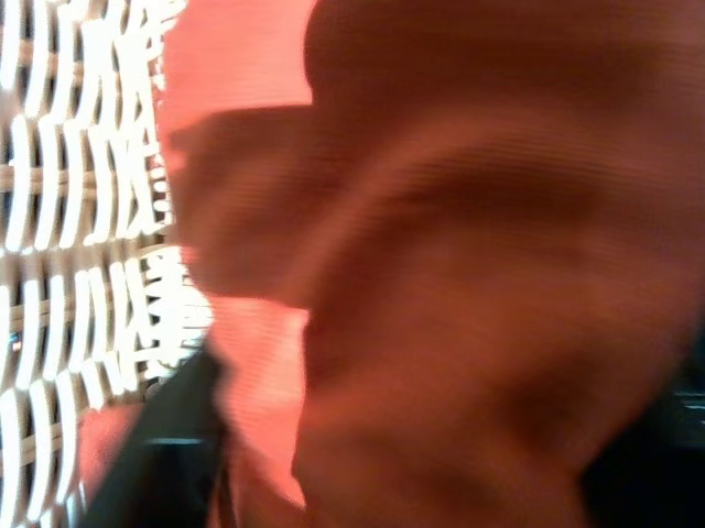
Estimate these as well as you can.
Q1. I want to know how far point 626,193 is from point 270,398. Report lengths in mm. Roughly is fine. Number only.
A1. 78

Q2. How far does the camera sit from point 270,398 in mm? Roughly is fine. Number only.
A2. 85

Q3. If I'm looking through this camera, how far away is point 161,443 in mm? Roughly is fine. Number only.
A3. 76

